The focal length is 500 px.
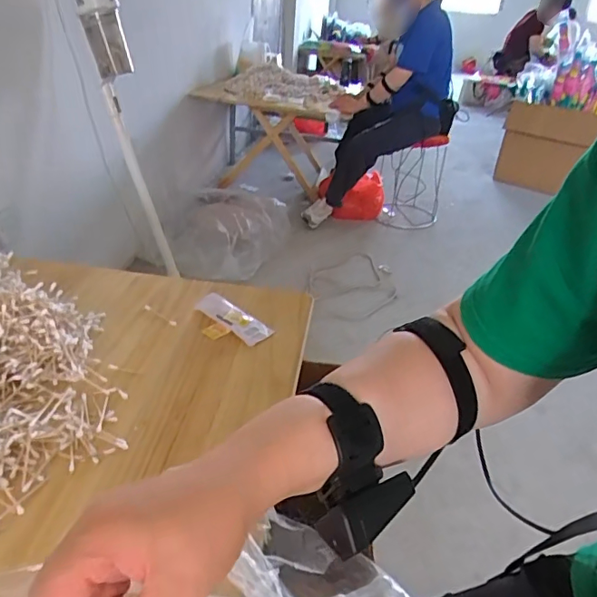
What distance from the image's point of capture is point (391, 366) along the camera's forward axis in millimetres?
363

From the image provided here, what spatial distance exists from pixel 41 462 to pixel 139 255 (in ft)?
5.09

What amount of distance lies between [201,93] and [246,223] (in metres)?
0.76

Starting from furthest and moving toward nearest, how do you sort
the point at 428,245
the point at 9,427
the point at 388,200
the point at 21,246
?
the point at 388,200 > the point at 428,245 > the point at 21,246 > the point at 9,427

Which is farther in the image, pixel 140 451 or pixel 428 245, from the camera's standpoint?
pixel 428 245

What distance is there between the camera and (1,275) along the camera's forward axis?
71.1cm

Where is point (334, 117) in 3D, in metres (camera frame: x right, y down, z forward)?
(0.163, -0.821, 2.287)

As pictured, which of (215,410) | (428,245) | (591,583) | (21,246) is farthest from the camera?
(428,245)

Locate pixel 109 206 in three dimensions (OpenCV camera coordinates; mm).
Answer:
(-678, -330, 1807)

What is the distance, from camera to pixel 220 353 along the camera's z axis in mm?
715

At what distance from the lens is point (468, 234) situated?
95.88 inches

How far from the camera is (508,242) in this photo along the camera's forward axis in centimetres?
235.0

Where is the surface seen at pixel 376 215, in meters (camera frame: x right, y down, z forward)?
(0.413, -0.437, 2.654)

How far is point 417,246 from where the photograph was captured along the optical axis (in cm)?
230.0

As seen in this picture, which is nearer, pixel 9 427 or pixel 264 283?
pixel 9 427

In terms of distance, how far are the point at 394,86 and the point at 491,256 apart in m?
0.86

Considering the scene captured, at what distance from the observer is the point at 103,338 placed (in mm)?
718

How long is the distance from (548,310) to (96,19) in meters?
1.35

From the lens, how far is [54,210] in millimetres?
1741

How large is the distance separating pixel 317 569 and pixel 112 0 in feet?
4.29

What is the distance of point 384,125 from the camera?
2.24 m

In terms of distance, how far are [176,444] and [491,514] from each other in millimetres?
770
